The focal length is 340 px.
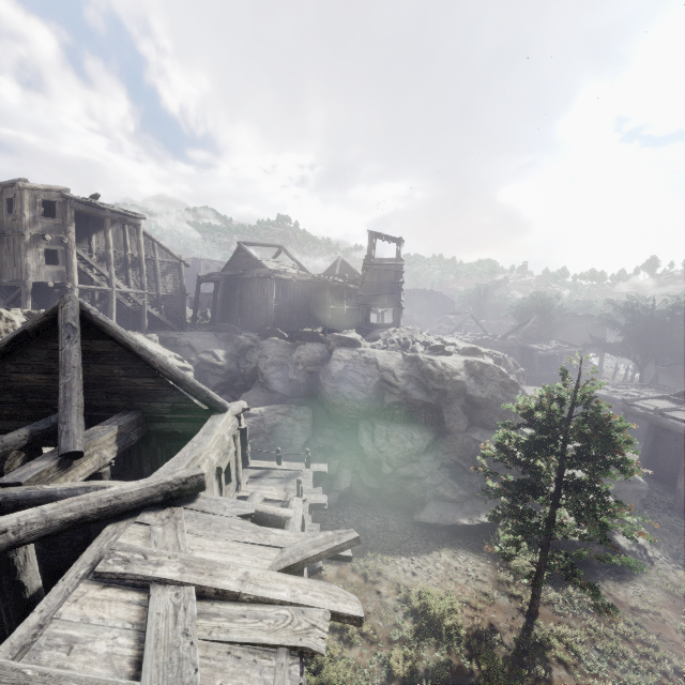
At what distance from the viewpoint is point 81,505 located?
4844mm

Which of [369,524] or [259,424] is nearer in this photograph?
[369,524]

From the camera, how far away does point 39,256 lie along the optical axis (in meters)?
20.1

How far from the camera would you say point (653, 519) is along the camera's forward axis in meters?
16.7

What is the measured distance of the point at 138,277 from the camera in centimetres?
2759

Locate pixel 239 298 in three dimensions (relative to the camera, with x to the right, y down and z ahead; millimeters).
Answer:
(-10093, -4340, 33469)

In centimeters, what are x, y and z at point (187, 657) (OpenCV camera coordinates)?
(-150, 306, 333)

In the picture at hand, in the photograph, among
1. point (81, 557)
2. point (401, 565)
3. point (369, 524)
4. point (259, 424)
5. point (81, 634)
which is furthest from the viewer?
point (259, 424)

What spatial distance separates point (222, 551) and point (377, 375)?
14505mm

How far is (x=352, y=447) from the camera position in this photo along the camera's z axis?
726 inches

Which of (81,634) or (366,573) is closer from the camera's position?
(81,634)

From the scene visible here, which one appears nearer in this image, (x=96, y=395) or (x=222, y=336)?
(x=96, y=395)

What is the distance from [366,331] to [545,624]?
71.0 feet

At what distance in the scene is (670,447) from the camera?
66.8 ft

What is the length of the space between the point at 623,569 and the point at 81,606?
1741cm

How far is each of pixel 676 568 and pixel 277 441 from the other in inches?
689

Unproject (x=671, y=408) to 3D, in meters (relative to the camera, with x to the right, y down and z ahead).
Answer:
(18.41, 3.68, 19.16)

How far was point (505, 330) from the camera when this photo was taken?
67812 mm

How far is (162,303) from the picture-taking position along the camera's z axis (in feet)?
89.2

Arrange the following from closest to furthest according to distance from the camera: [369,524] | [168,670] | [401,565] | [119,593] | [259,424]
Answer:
[168,670]
[119,593]
[401,565]
[369,524]
[259,424]

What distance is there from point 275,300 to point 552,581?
1040 inches

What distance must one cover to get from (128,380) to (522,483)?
11819 mm

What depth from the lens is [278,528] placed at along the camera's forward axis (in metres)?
5.99
